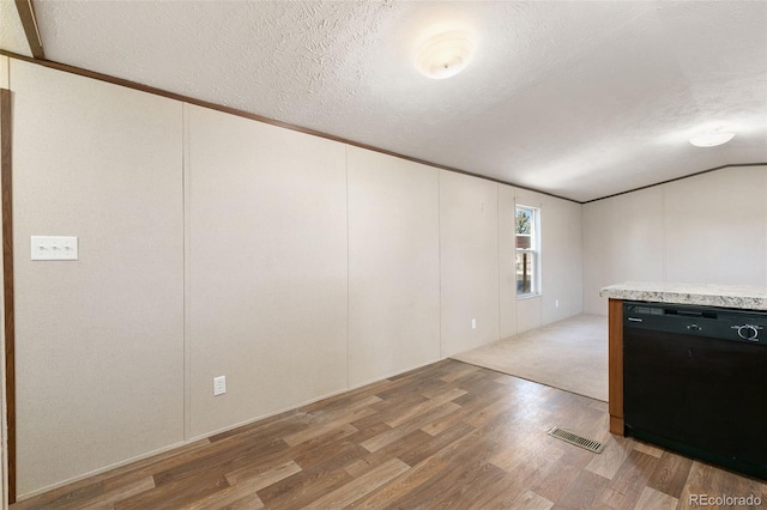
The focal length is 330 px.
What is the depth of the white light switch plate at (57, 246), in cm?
177.5
